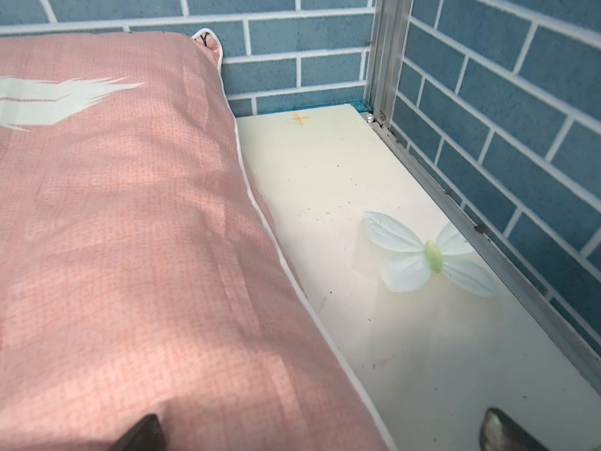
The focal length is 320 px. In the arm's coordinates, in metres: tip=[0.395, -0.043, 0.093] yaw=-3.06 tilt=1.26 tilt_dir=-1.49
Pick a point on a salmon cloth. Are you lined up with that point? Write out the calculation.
Salmon cloth: at (50, 243)
Spot straight below the gripper: (311, 420)
Gap right in the image ≈ -0.111 m
Gap up in the image ≈ 0.061 m
Image right, in the arm's axes = (cos(yaw), sin(yaw)) = (cos(-3.06), sin(-3.06)) = (-0.997, -0.082)
Image up, in the arm's axes = (-sin(yaw), cos(yaw)) = (0.082, -0.997)
Move = gap right × image right + gap up × image up = -0.111 × (-0.997, -0.082) + 0.061 × (0.082, -0.997) = (0.116, -0.052) m
Target = tip + move = (0.395, -0.043) + (0.116, -0.052) = (0.511, -0.095) m
Length of the move = √(0.116² + (-0.052)²) = 0.127 m
Lined up (within 0.02 m)? 0.127 ≥ 0.02, so no
